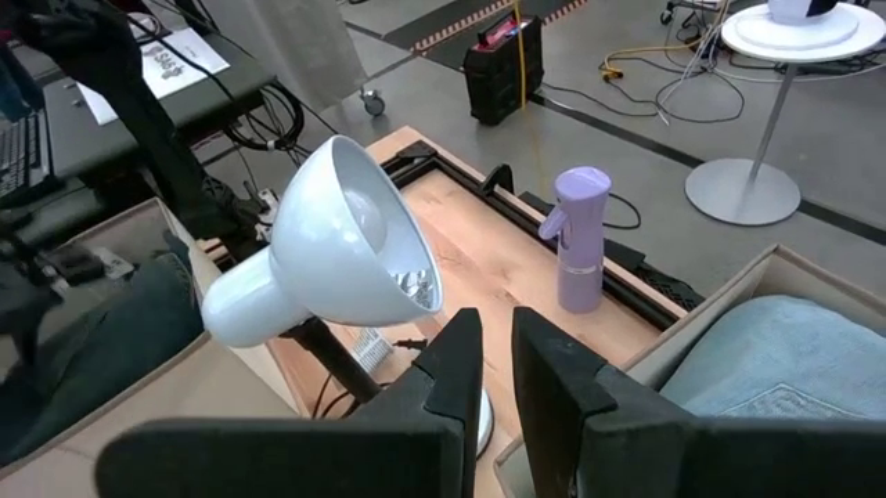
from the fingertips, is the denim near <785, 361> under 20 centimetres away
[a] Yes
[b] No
b
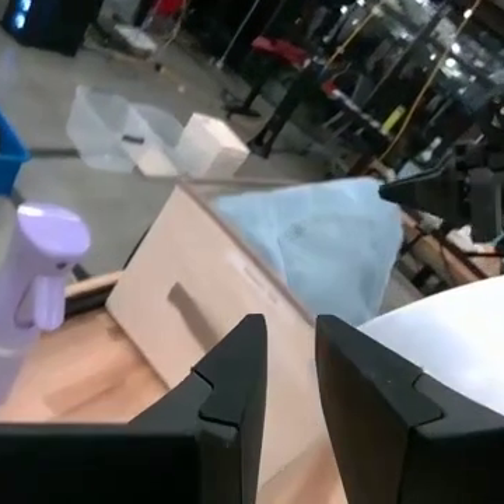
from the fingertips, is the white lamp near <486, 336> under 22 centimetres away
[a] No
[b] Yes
b
